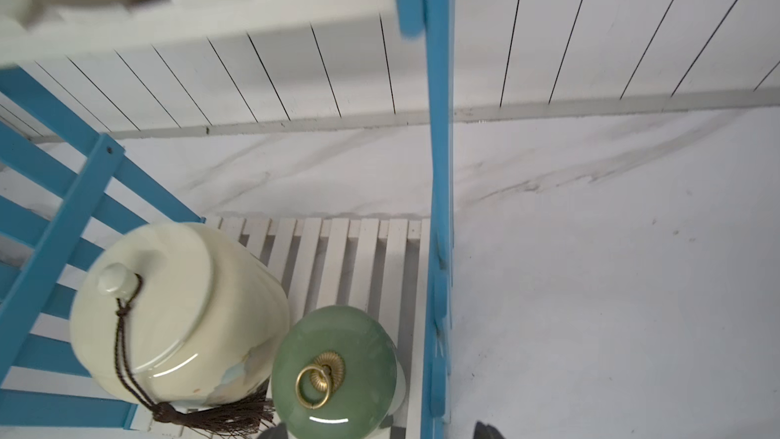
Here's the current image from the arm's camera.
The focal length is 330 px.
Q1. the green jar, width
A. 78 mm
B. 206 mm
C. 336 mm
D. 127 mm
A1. A.

